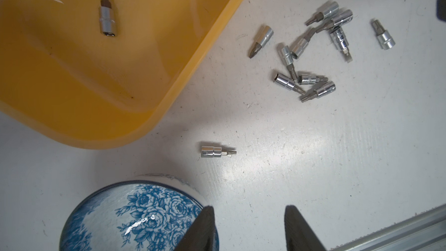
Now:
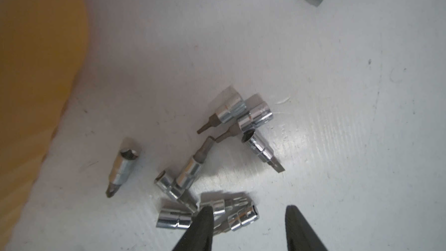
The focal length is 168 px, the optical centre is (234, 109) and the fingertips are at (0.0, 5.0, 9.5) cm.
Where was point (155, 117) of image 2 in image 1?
[283, 12]
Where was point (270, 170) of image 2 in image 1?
[342, 62]
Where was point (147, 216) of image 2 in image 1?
[264, 81]
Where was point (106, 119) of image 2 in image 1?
[258, 9]
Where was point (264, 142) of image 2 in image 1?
[343, 35]
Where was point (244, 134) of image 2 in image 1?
[333, 28]
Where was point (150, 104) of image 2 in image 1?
[283, 3]
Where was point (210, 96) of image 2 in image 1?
[316, 5]
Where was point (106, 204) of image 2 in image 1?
[243, 66]
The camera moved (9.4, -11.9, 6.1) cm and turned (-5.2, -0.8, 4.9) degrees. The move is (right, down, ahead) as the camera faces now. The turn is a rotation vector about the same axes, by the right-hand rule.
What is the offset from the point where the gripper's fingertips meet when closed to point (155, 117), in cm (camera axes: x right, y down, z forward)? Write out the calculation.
Same point in image 1: (283, 12)
Lens distortion: small
With the camera's turn undone = (283, 12) rotated by (5.2, 0.8, -4.9) degrees = (279, -14)
Parallax in y = -14 - 117 = -131 px
Pixels from centre = -14 - 109 = -123 px
Depth = (focal length · move down - pixels from centre · move ahead) / parallax = (168 · (-11.9) - (-123) · 6.1) / (-131) = (-1999.2 - (-750.3)) / (-131) = -1248.9 / (-131) = 9.5 cm
Right of the camera = (x - centre x) · depth / focal length = (155 - 234) · 9.5 / 168 = -4.5 cm
Down from the camera = (y - centre y) · depth / focal length = (117 - 109) · 9.5 / 168 = 0.5 cm
Offset = (right, down, depth) - fingertips = (-4.5, 0.5, 9.5) - (0.0, 5.0, 9.5) = (-4.5, -4.5, 0.0) cm
Between the fingers? no
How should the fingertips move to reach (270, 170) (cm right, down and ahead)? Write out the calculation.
Same point in image 1: (342, 62)
Lens distortion: small
With the camera's turn undone = (342, 62) rotated by (5.2, 0.8, -4.9) degrees = (344, 35)
Parallax in y = 35 - 170 = -135 px
Pixels from centre = 35 - 109 = -74 px
Depth = (focal length · move down - pixels from centre · move ahead) / parallax = (168 · (-11.9) - (-74) · 6.1) / (-135) = (-1999.2 - (-451.4)) / (-135) = -1547.8 / (-135) = 11.5 cm
Right of the camera ≈ 2.5 cm
Down from the camera ≈ 3.9 cm
Offset = (right, down, depth) - fingertips = (2.5, 3.9, 11.5) - (0.0, 5.0, 9.5) = (2.5, -1.1, 2.0) cm
Between the fingers? no
